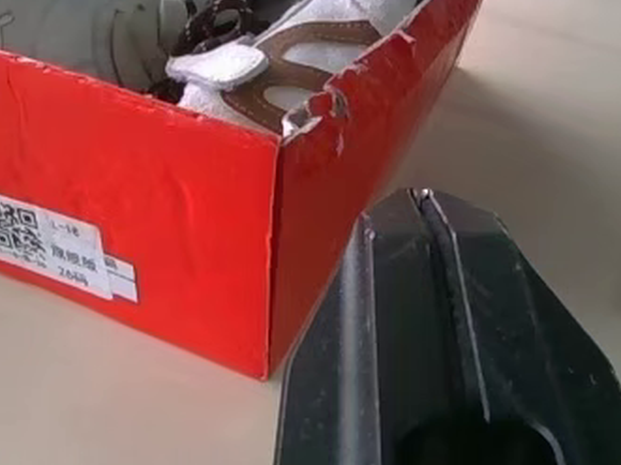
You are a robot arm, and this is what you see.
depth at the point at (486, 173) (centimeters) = 27
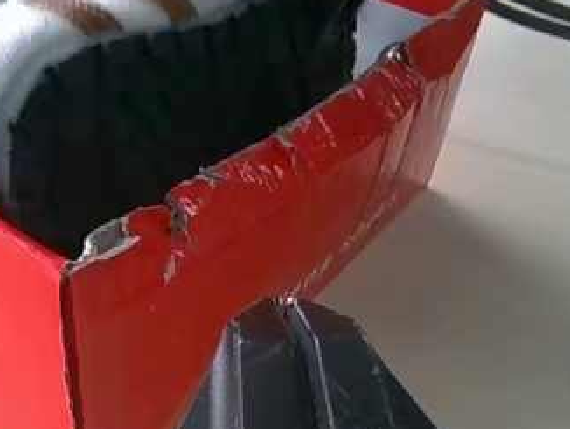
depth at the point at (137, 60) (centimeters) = 17
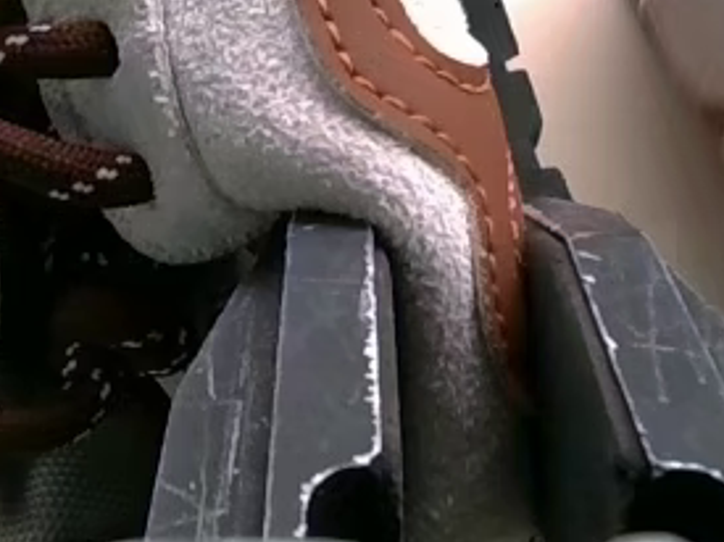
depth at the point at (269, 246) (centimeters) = 8
